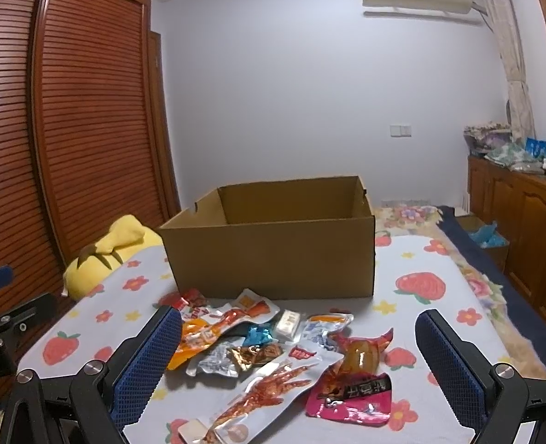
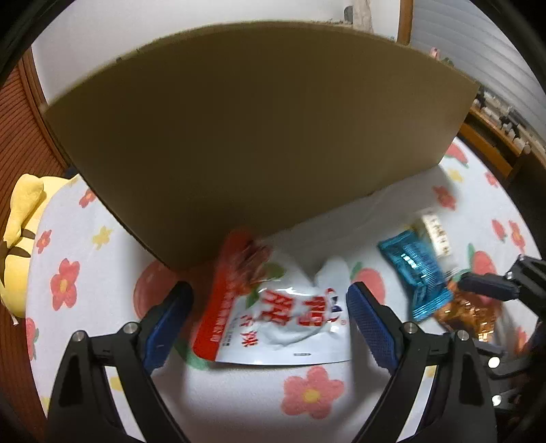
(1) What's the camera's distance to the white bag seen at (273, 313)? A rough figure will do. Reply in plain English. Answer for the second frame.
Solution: It's about 10 cm away.
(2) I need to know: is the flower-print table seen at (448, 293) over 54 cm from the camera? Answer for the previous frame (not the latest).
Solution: No.
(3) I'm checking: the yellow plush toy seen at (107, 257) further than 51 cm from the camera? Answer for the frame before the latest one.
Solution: Yes.
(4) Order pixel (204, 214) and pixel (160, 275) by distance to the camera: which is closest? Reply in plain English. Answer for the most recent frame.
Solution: Closer: pixel (204, 214)
